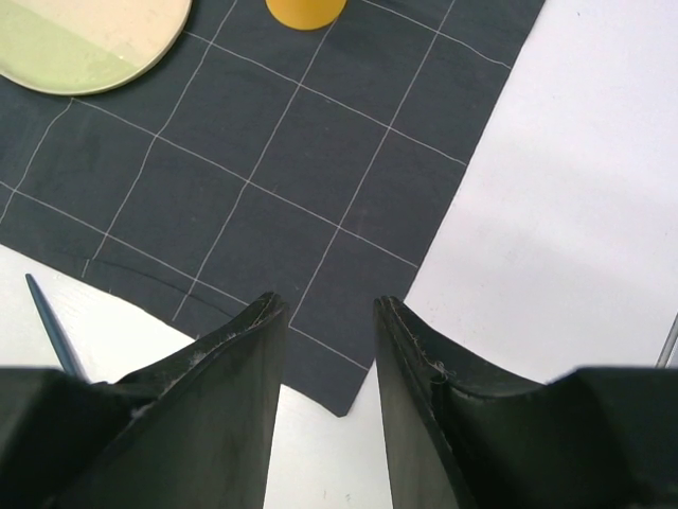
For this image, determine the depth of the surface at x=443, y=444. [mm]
About 64 mm.
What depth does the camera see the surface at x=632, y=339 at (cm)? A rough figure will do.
The surface at x=632, y=339 sits about 35 cm away.
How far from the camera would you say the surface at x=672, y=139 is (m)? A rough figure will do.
0.36 m, roughly.
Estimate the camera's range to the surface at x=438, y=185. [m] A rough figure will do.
Maybe 0.36 m.
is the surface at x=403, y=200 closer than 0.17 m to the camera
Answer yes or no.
No
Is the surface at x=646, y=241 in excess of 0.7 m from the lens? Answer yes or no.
No
